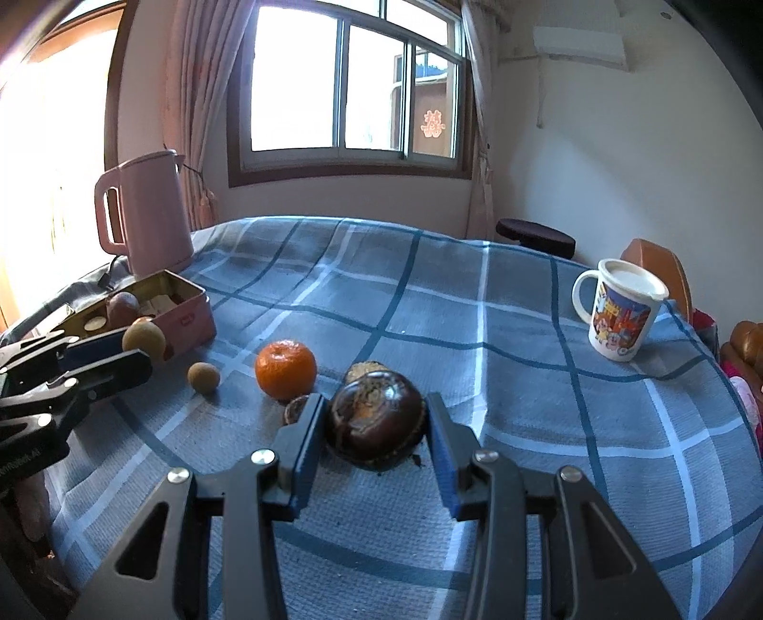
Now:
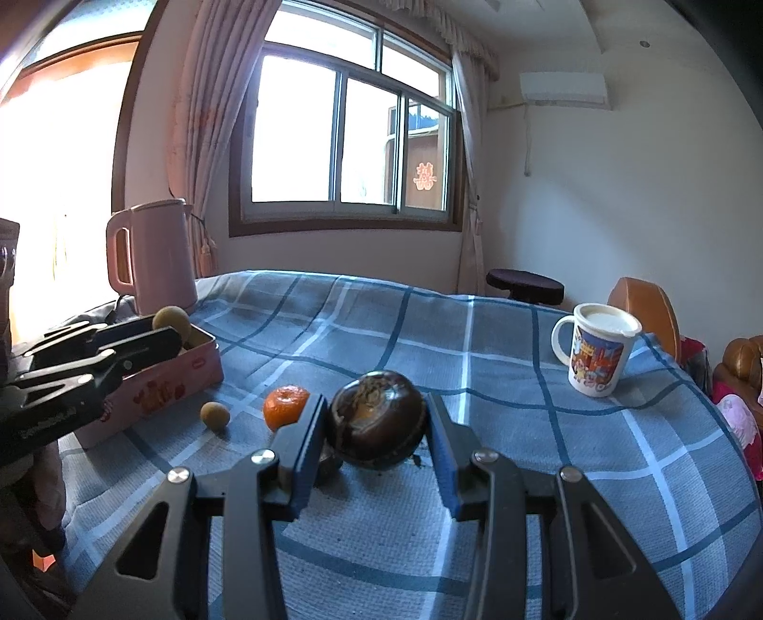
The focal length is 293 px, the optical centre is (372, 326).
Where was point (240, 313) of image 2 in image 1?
[237, 262]
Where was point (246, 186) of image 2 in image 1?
[245, 135]
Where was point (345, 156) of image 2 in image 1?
[349, 102]
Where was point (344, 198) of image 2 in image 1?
[348, 144]
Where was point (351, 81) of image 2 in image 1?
[353, 28]
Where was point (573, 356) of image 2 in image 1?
[596, 314]
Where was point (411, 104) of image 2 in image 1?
[418, 51]
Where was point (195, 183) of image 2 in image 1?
[191, 136]
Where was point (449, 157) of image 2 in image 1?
[459, 105]
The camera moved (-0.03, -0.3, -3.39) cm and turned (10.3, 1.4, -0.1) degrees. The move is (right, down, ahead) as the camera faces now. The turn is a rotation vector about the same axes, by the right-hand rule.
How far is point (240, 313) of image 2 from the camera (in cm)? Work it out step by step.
Same point in image 1: (237, 262)
Lens distortion: too large to triangulate
Estimated depth ≈ 47.8 cm
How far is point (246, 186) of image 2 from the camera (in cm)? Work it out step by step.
Same point in image 1: (245, 135)
Lens distortion: too large to triangulate
Estimated depth ≈ 113.3 cm
